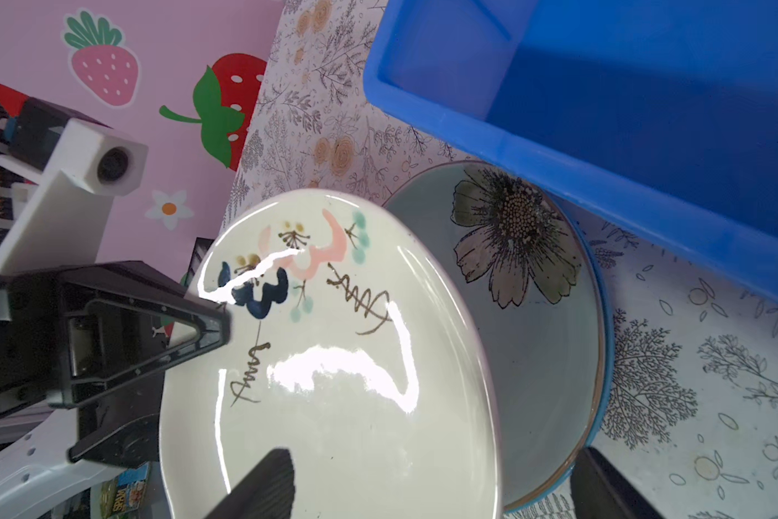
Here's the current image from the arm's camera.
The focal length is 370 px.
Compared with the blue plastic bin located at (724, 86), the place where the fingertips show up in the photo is lower.
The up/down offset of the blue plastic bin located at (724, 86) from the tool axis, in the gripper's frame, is 7.7 cm up.
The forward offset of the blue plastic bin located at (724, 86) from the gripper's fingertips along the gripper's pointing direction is 12.6 cm.
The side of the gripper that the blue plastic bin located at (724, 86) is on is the right.
